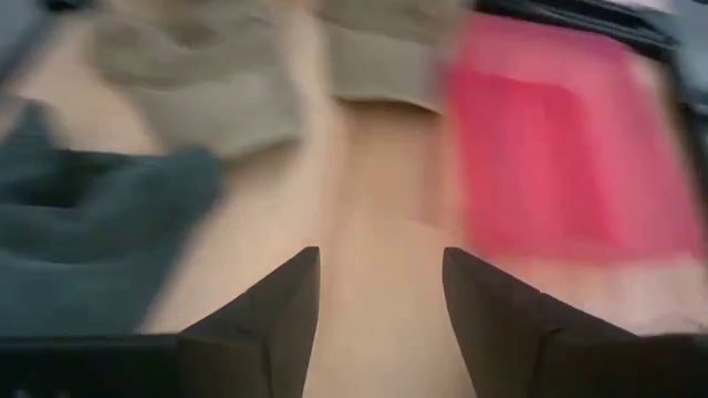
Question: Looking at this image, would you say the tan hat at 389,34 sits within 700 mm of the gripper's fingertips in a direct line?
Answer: yes

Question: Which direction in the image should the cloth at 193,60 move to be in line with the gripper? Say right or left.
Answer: right

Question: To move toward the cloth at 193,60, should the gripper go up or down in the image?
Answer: up

